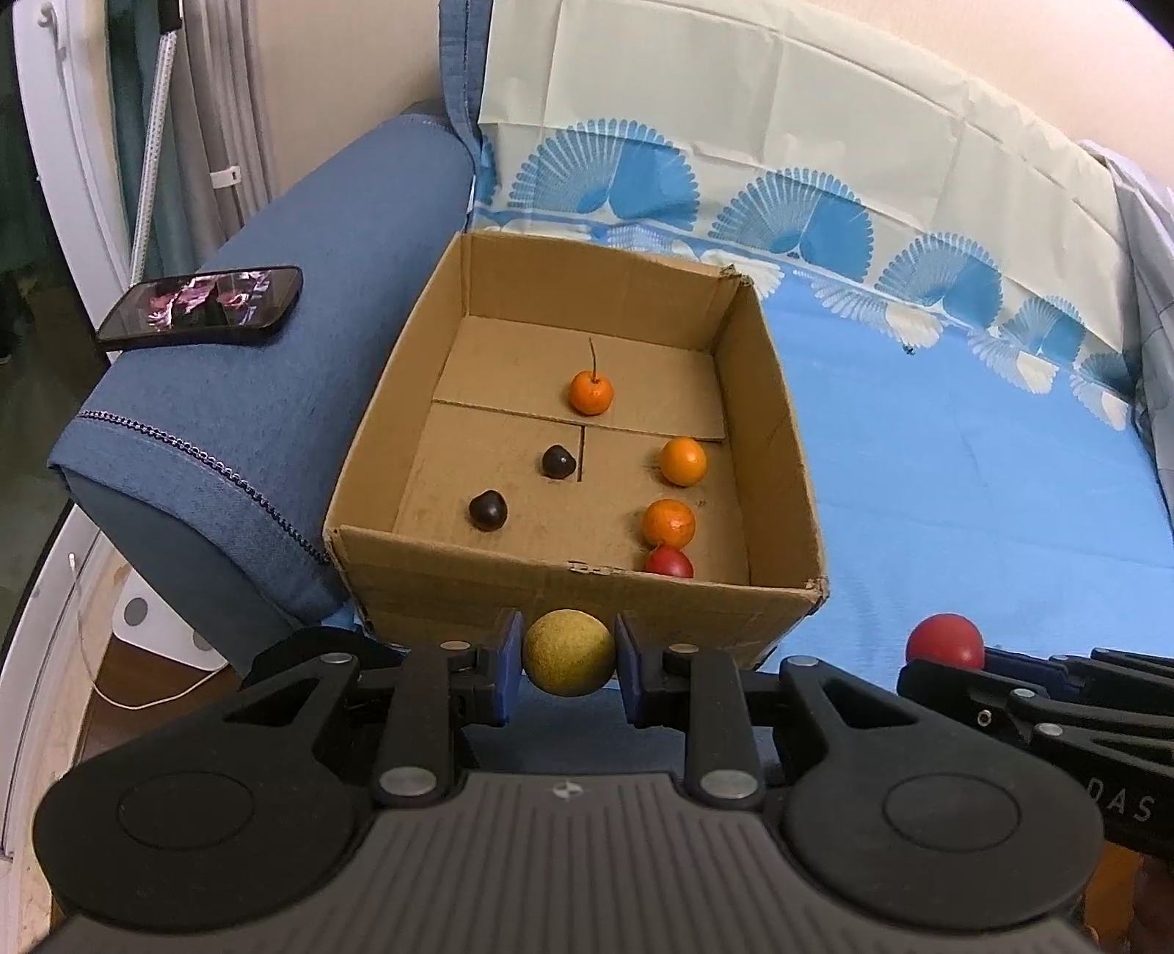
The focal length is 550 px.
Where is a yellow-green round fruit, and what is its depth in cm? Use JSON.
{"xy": [569, 650], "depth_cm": 12.9}
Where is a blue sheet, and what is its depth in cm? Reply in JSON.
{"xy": [980, 498], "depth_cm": 51.2}
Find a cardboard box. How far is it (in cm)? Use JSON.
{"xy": [467, 409], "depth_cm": 46.5}
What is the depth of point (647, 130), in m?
0.628
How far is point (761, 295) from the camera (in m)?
0.688
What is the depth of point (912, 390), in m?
0.612
